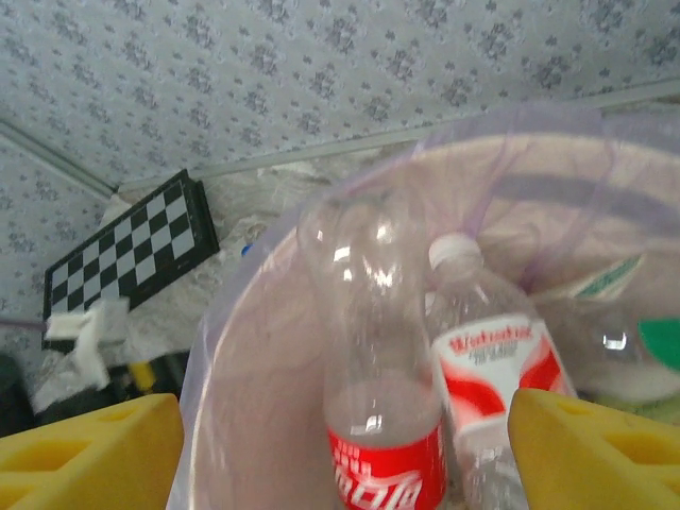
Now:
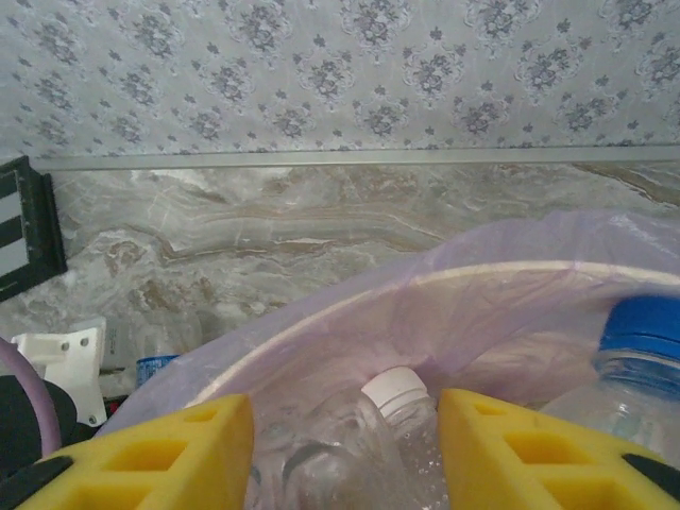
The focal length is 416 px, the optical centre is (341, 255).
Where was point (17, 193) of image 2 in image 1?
[182, 197]
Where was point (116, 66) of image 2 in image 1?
[239, 88]
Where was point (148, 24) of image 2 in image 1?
[258, 52]
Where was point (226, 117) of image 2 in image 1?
[324, 113]
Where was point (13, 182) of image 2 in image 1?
[179, 188]
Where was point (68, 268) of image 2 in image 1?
[220, 248]
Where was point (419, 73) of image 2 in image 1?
[482, 44]
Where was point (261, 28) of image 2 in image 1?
[342, 35]
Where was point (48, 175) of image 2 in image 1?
[200, 182]
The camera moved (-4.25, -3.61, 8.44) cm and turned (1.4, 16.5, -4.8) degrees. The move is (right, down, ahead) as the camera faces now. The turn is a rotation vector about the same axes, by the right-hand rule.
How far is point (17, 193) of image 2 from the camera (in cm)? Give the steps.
Match in image 1: (182, 197)
Lens distortion: small
Corrected for the turn = (182, 197) rotated by (-1.4, -16.5, 4.8) degrees = (30, 177)
Shift in y = 177 − 193 = -16 px
Pixels from centre = 177 − 255 = -78 px
Depth = (focal length × move down − pixels from centre × move ahead) / shift = (416 × (-3.61) − (-78) × 8.44) / (-16) = (-1501.76 − (-658.32)) / (-16) = -843.44 / (-16) = 52.7 cm
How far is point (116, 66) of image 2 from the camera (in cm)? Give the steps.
Match in image 1: (239, 88)
Lens distortion: small
Corrected for the turn = (239, 88) rotated by (-1.4, -16.5, 4.8) degrees = (117, 67)
Shift in x = 117 − 116 = 1 px, too small to triangulate
Depth by eye ≈ 46.8 cm
